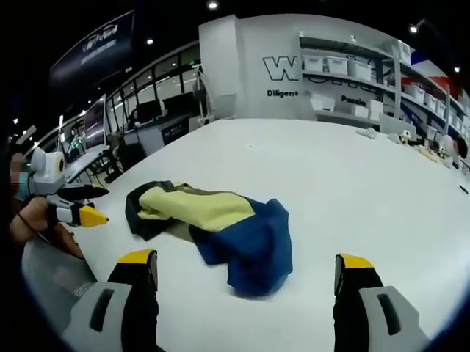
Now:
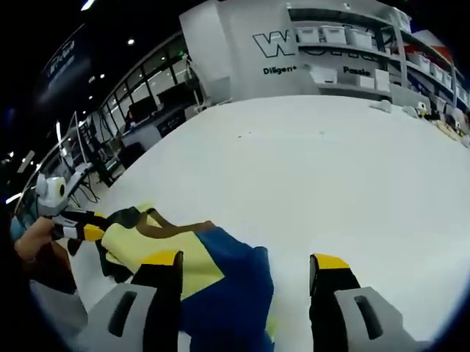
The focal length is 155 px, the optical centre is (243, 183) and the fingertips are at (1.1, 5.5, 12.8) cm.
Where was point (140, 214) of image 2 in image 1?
[176, 186]
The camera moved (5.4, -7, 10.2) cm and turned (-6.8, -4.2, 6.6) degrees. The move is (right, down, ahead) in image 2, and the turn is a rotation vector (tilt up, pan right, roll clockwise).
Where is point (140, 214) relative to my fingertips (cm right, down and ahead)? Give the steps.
In image 1: (176, 186)
Lens distortion: too large to triangulate
Depth by eye ≈ 22.4 cm
Right of the camera ≈ -17.9 cm
Down from the camera ≈ 5.4 cm
Offset = (right, down, depth) - fingertips = (-17.9, 5.4, 22.4) - (1.1, 5.5, 12.8) = (-19.0, -0.1, 9.6) cm
Would the fingertips close on that exact spot? no
